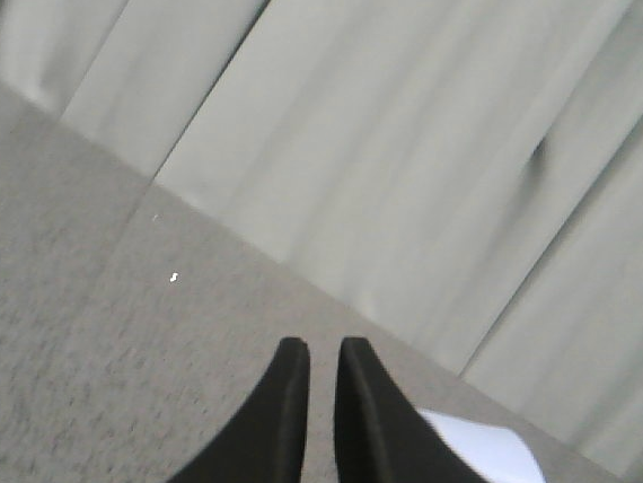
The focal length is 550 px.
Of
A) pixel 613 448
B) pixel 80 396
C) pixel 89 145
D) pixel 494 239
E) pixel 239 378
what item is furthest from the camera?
pixel 613 448

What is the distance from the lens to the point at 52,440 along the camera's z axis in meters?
0.25

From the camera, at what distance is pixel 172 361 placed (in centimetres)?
35.9

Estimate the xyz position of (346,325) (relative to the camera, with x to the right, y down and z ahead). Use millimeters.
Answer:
(28, 92, 613)

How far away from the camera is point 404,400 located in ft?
0.29

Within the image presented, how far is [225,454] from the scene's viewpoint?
0.07 m

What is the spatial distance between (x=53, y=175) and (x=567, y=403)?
0.66 m

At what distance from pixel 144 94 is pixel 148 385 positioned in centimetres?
38.9

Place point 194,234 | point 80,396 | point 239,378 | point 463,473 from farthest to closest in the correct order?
point 194,234
point 239,378
point 80,396
point 463,473

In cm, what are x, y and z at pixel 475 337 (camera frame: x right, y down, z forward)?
(19.0, 11.8, 69.0)

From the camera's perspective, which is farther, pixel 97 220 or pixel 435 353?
pixel 435 353

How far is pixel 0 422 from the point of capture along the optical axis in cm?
24.5

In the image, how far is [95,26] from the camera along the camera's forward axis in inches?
23.49

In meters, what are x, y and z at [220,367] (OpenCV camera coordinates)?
(-0.069, 0.086, 0.388)

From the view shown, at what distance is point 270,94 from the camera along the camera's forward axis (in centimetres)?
60.9

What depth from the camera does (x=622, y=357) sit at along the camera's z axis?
71.2 centimetres

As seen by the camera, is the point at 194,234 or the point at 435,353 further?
the point at 435,353

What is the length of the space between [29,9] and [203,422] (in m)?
0.51

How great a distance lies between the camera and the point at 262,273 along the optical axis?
1.951 ft

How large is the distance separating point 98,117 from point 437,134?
38.4 centimetres

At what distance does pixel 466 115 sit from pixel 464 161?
5.3 centimetres

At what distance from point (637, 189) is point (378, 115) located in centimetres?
31.1

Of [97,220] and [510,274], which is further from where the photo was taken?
[510,274]
